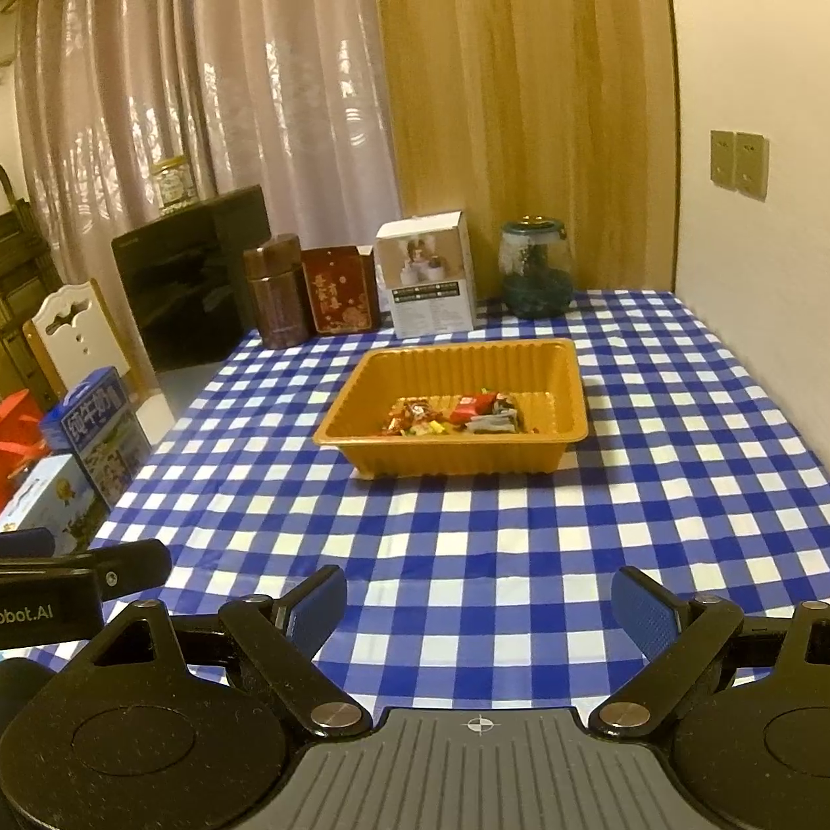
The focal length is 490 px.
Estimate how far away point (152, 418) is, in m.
1.244
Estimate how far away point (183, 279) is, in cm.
92.3
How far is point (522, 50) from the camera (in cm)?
61.4
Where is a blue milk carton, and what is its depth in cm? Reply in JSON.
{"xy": [102, 431], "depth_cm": 86.7}
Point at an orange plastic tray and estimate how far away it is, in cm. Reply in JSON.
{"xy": [537, 372], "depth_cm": 61.4}
